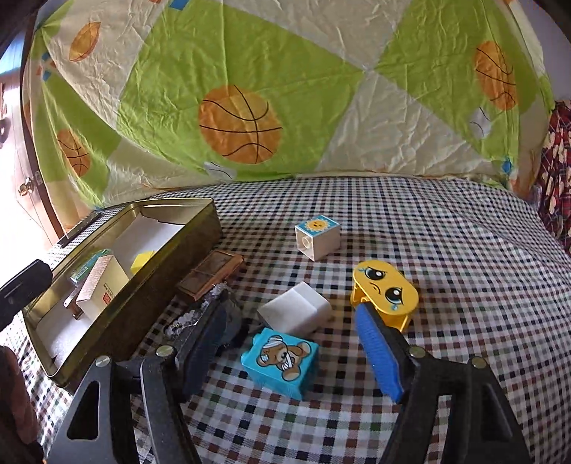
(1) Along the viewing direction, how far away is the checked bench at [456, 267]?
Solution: 198 mm
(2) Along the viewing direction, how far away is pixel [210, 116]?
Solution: 376 mm
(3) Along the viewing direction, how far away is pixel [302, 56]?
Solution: 306 mm
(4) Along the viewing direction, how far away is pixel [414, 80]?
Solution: 297 mm
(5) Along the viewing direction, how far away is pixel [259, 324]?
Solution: 179 mm
